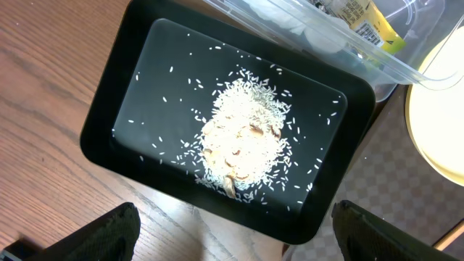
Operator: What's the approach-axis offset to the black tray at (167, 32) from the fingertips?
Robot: roughly 23 centimetres
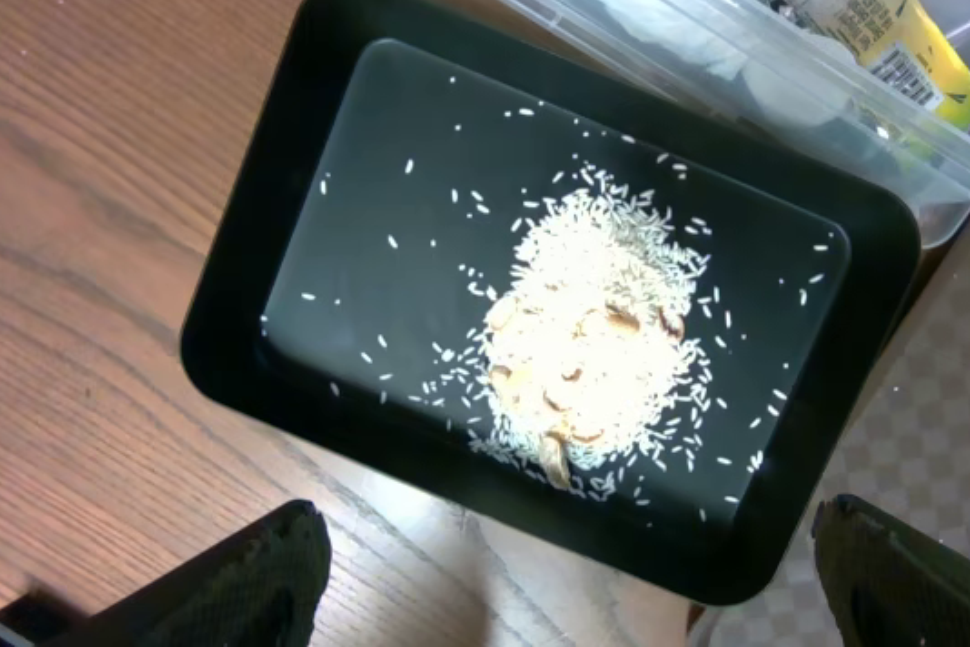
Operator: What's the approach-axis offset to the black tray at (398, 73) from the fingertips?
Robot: roughly 23 centimetres
